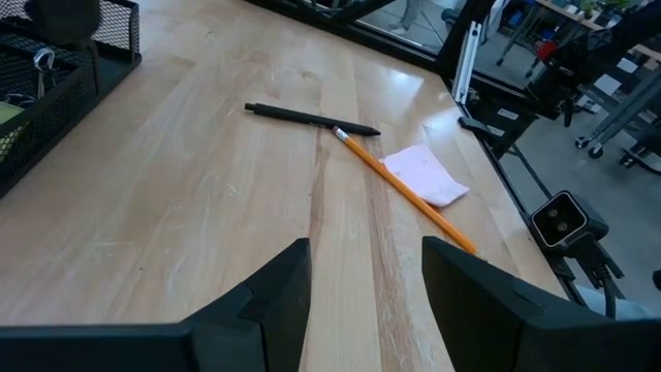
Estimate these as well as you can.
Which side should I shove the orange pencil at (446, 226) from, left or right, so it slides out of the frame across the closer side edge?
Left.

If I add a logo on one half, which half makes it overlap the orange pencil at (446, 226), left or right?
Right.

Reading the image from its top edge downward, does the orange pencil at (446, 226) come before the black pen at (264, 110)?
No.

